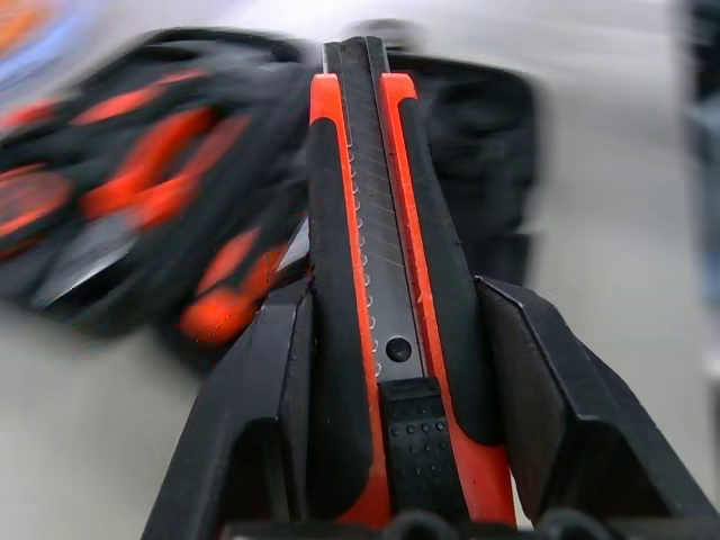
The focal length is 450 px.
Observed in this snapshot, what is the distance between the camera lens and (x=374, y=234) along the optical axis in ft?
0.321

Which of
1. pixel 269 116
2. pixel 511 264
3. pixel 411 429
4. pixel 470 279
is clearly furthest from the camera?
pixel 269 116

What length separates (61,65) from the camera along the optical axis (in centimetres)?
36.0

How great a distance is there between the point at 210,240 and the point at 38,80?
0.270 metres

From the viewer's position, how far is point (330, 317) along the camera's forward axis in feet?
0.275

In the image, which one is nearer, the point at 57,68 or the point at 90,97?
the point at 90,97

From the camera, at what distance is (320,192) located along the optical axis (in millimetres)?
104

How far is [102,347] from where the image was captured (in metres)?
0.194

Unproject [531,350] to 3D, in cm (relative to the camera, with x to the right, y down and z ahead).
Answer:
(2.5, 1.1, 6.5)

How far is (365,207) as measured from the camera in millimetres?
102

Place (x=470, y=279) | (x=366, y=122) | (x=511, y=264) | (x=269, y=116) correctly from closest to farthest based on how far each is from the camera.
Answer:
(x=470, y=279) → (x=366, y=122) → (x=511, y=264) → (x=269, y=116)

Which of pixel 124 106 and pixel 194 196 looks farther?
pixel 124 106

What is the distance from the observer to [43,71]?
34.9 centimetres

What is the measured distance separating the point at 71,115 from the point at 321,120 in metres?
0.223

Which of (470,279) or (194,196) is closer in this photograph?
(470,279)

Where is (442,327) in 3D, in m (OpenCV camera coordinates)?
(0.015, 0.010, 0.082)

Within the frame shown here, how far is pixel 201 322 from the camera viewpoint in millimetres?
178

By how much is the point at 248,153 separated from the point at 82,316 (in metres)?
0.111

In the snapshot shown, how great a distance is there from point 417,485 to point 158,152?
231 mm

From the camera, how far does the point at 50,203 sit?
0.703ft

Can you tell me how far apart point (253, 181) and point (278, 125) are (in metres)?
0.047

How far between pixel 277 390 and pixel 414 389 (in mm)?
25

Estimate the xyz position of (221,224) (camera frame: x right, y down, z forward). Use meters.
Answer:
(-0.064, -0.023, 0.208)
